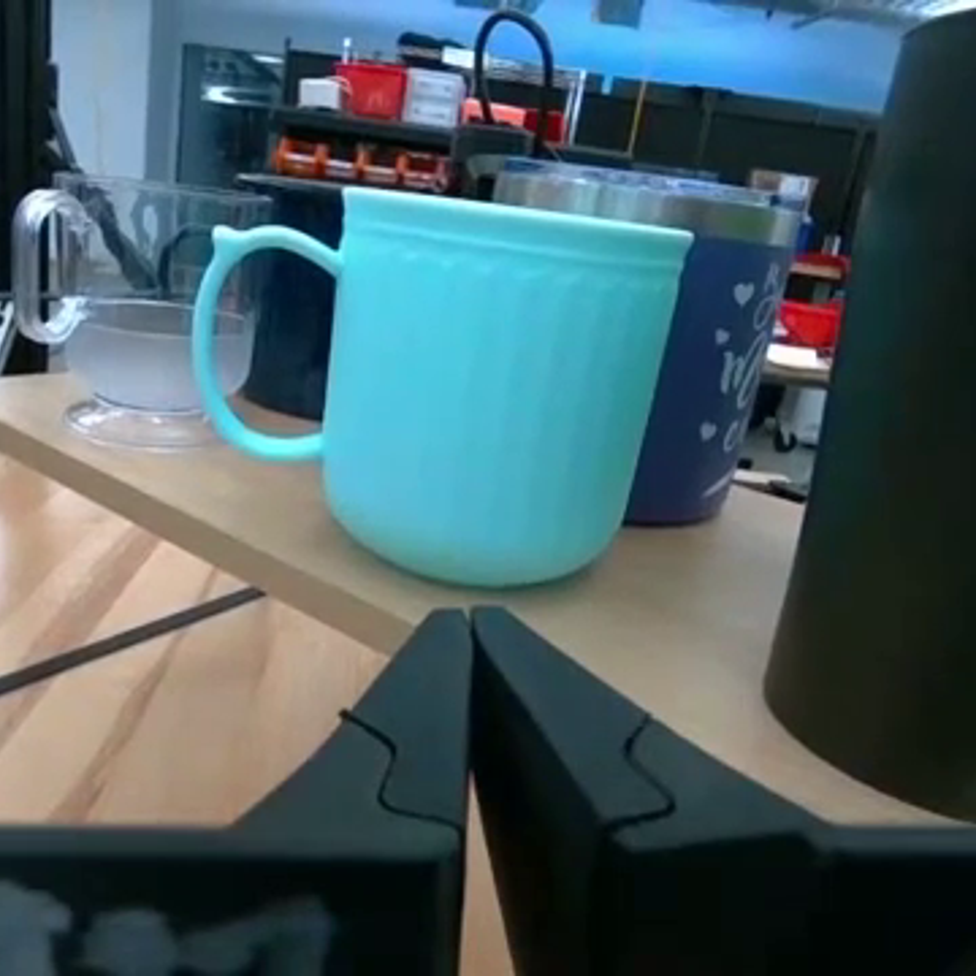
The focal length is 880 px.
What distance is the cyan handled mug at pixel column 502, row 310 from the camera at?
Approx. 187 mm

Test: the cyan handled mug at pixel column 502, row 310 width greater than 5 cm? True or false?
True

